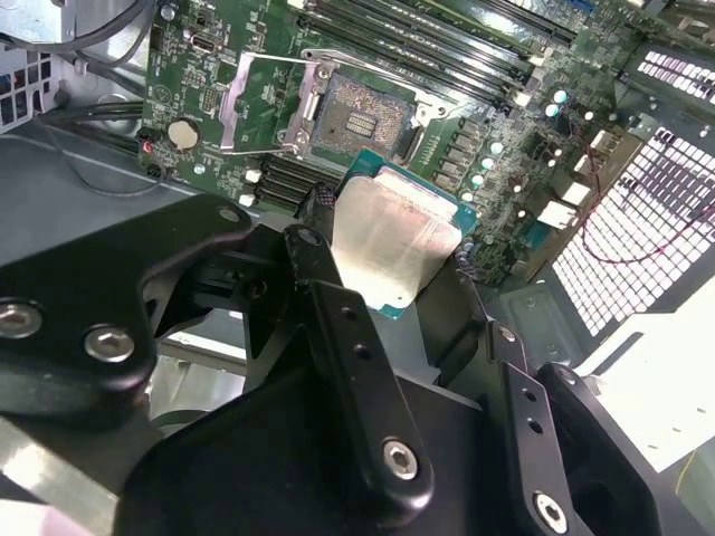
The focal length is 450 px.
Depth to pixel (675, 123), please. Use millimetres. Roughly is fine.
Maybe 251 millimeters.

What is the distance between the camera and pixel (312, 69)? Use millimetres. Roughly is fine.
It's 274 millimeters away.

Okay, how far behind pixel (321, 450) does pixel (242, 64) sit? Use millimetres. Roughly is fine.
Estimated 168 millimeters.

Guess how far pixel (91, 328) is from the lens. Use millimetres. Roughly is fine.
Its depth is about 61 millimeters.

